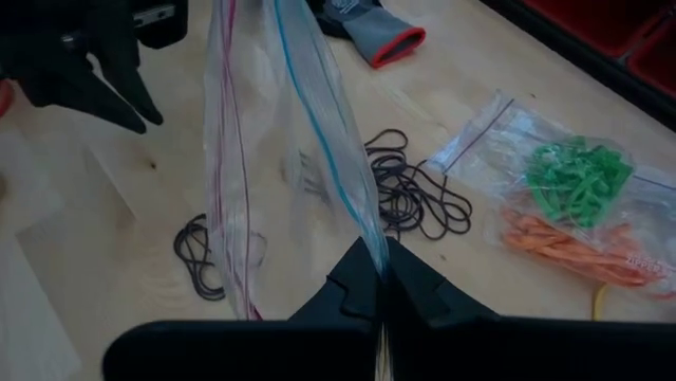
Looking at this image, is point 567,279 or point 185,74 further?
point 185,74

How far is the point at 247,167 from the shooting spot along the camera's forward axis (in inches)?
13.27

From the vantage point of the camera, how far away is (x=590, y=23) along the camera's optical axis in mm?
489

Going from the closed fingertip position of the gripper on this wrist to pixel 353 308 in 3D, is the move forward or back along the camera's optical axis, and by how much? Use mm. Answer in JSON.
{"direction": "back", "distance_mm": 47}

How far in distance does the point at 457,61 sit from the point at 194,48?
321 millimetres

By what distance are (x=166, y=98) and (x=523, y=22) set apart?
1.523 feet

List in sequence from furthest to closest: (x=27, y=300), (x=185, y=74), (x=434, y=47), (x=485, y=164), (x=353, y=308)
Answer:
(x=434, y=47)
(x=185, y=74)
(x=485, y=164)
(x=27, y=300)
(x=353, y=308)

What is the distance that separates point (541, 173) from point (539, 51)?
0.719 ft

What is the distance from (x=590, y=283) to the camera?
12.22 inches

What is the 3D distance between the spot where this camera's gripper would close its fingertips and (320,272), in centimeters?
19.9

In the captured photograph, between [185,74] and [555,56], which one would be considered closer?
[185,74]

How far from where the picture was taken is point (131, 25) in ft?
0.789

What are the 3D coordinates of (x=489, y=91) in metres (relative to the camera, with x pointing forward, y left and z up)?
(0.407, -0.176, 0.120)

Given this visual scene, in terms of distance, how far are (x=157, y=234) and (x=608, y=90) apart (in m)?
0.537

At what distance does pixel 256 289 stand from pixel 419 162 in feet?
0.659

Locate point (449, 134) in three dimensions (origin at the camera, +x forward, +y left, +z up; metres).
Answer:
(0.375, -0.118, 0.063)

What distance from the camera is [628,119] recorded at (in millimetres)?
404

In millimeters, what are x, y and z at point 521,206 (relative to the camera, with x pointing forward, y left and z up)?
(311, -163, -13)

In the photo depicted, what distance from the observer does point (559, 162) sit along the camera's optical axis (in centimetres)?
32.5

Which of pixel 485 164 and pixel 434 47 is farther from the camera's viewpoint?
pixel 434 47

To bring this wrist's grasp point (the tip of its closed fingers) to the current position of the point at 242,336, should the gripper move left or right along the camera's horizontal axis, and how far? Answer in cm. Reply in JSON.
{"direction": "left", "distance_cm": 2.1}

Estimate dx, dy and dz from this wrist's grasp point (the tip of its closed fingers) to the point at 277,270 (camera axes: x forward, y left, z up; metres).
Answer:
(0.188, 0.066, -0.049)

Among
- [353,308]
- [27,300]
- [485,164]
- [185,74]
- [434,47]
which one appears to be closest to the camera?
[353,308]

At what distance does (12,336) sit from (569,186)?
0.471m

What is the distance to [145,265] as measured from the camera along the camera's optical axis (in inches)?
11.49

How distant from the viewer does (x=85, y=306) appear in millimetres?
274

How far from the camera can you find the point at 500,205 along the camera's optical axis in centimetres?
33.9
